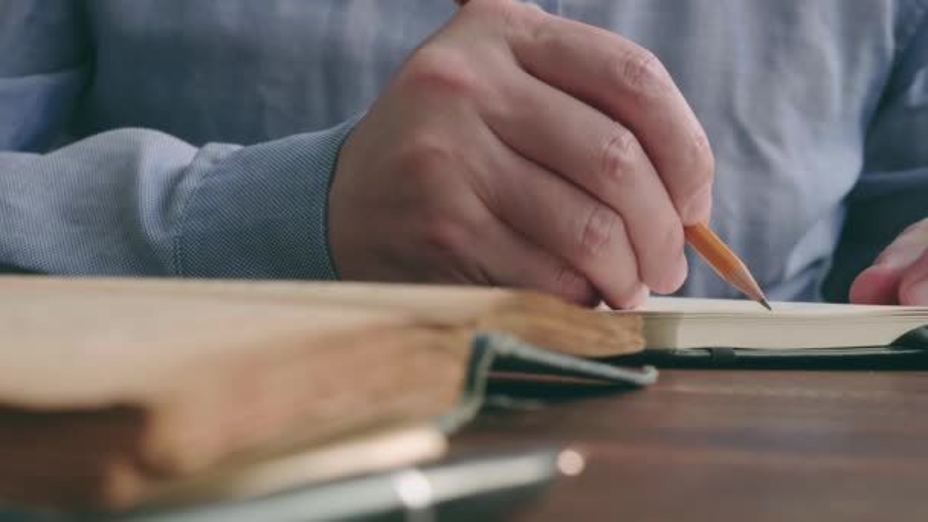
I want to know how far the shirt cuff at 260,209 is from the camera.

573 millimeters.

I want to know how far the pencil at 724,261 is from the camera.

504 millimeters.

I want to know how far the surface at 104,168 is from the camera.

610 millimeters.

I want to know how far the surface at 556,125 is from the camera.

492 millimeters.

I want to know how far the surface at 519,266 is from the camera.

505 millimeters.

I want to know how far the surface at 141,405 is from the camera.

271 millimeters.

